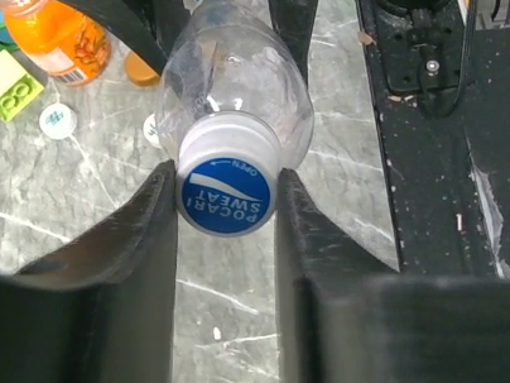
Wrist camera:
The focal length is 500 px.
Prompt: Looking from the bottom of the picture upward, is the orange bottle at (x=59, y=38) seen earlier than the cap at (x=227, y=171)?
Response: no

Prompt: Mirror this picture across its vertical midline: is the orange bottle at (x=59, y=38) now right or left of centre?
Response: right

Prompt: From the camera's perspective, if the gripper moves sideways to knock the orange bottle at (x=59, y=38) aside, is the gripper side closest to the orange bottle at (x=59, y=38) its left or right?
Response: left

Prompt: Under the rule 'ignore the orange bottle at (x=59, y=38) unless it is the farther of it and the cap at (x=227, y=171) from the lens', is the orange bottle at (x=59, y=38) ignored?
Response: no

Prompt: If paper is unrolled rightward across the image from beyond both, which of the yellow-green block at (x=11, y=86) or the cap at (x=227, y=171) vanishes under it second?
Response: the cap

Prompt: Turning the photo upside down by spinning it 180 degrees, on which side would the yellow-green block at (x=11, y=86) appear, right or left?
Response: right

